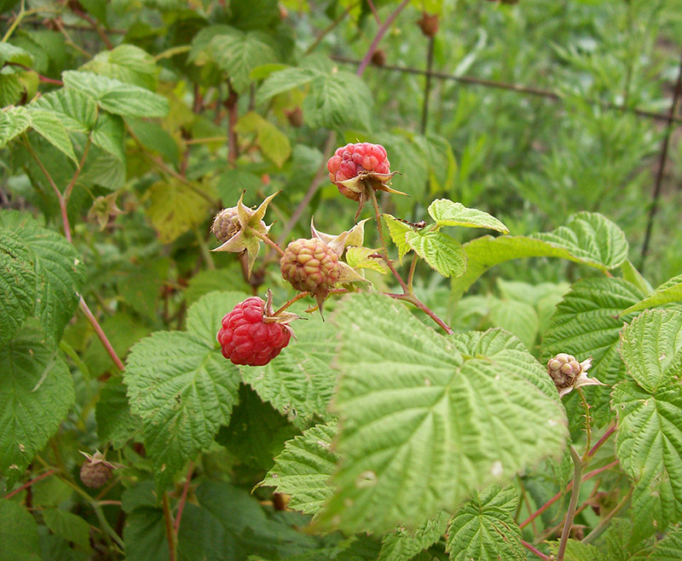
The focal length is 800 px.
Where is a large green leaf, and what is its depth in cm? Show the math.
Position in the image: (430, 415)
Edge pixels: (337, 446), (548, 379)
Span in pixels = sqrt((548 - 337)^2 + (446 - 379)^2) = 221 px
True span ≈ 4.8 cm
Depth = focal length * true span / span in pixels = 800 * 4.8 / 221 = 17.4 cm
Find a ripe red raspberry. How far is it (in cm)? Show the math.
Position in the image: (251, 334)
Edge pixels: (222, 318), (280, 350)
Span in pixels = sqrt((280 - 222)^2 + (350 - 318)^2) = 66 px
True span ≈ 1.8 cm
Depth = focal length * true span / span in pixels = 800 * 1.8 / 66 = 21.8 cm
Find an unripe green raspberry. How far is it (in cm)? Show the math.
Position in the image: (310, 266)
Edge pixels: (286, 250), (335, 283)
Span in pixels = sqrt((335 - 286)^2 + (283 - 250)^2) = 59 px
True span ≈ 1.5 cm
Depth = focal length * true span / span in pixels = 800 * 1.5 / 59 = 20.3 cm
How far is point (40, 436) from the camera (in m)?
0.27
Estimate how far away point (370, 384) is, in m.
0.17
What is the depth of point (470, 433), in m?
0.17
